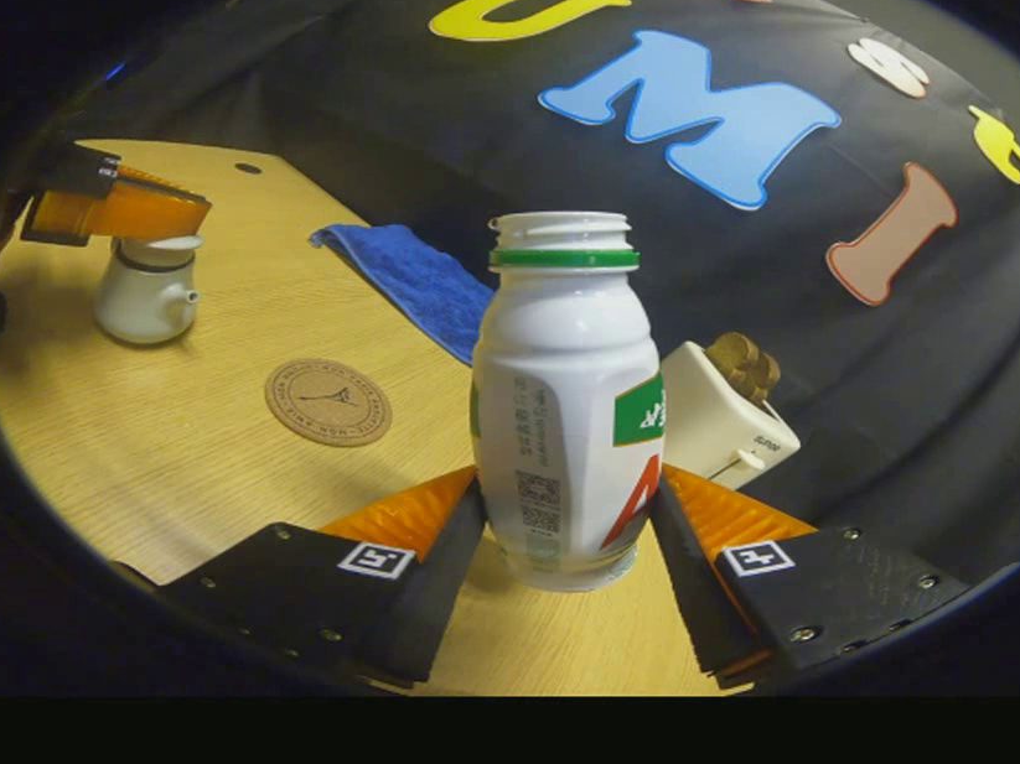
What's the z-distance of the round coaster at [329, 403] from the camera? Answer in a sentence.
That's 212 mm.
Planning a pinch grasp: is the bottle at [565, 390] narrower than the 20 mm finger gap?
No.
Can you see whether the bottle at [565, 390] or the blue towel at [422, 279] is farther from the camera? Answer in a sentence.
The blue towel is further.
